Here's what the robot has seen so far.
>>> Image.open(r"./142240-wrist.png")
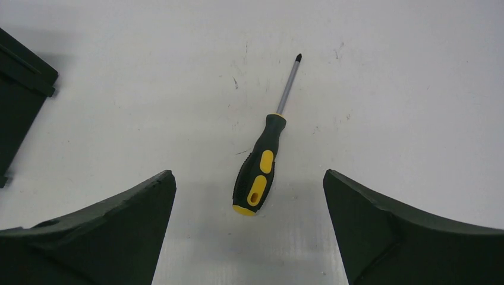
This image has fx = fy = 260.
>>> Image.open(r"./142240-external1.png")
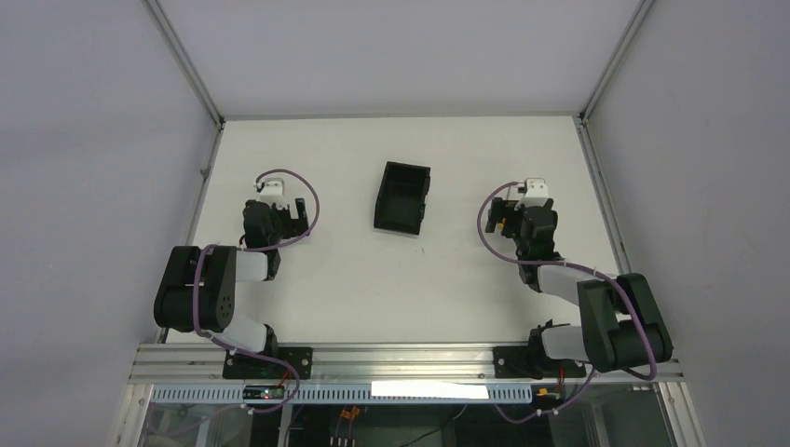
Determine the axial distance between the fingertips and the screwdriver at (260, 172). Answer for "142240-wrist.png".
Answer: 2 centimetres.
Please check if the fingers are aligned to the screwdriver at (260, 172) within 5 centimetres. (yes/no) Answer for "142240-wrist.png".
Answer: Yes.
